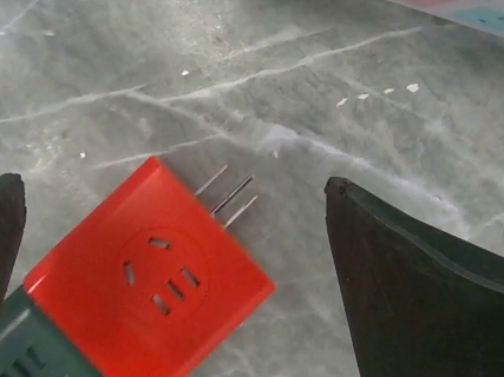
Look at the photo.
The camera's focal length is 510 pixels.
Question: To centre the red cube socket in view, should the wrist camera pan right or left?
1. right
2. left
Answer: 2. left

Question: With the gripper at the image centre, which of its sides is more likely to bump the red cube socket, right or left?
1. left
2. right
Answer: 1. left

